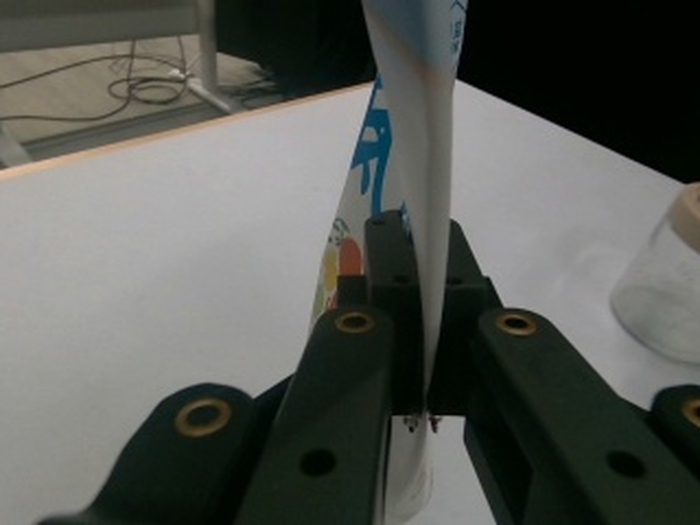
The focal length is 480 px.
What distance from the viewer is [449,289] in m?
0.087

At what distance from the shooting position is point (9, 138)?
1554 mm

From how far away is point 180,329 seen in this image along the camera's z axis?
26.4cm

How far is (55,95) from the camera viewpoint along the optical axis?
1.855 metres

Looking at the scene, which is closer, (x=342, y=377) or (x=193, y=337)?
(x=342, y=377)

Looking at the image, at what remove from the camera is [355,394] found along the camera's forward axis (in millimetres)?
62

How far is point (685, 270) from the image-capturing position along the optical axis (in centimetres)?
27.1

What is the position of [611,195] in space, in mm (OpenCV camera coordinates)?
(262, -67, 460)

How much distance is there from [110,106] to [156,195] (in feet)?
5.861

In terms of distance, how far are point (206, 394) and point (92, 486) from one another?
0.573 ft

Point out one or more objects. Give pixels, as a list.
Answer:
- pouch (410, 165)

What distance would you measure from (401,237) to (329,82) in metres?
1.894

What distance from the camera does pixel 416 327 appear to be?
3.46 inches

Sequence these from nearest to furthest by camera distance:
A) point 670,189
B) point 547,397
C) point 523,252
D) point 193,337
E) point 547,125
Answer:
point 547,397
point 193,337
point 523,252
point 670,189
point 547,125

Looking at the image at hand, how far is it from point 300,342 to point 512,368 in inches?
8.33

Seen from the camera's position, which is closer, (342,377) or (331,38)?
(342,377)

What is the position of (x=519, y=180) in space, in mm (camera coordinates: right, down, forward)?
(166, -80, 455)

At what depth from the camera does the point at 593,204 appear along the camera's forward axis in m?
0.442
